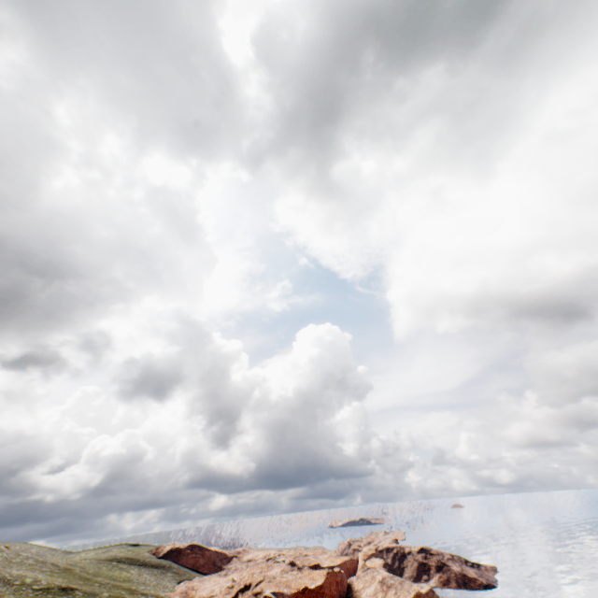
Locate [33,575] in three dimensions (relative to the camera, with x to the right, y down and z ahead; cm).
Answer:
(-5145, 5344, 5788)

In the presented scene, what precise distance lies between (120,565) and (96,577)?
13739mm

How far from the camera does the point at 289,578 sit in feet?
249

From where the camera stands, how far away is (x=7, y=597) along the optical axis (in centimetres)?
4794

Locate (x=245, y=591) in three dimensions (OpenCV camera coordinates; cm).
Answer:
(-1270, 6925, 7069)

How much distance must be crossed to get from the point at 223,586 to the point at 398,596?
141 ft

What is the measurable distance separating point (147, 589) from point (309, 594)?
3722 cm

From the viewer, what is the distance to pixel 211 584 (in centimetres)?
7606

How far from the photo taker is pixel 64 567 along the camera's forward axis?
6762 cm

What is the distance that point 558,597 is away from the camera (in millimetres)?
79375

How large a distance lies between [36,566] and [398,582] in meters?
84.0

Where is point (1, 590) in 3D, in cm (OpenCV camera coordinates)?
(-4877, 4785, 4900)

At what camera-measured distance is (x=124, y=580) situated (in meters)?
70.6

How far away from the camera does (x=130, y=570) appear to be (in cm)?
7712

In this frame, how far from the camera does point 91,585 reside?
62219 mm

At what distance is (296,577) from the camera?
75875mm

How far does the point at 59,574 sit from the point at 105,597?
43.9 ft
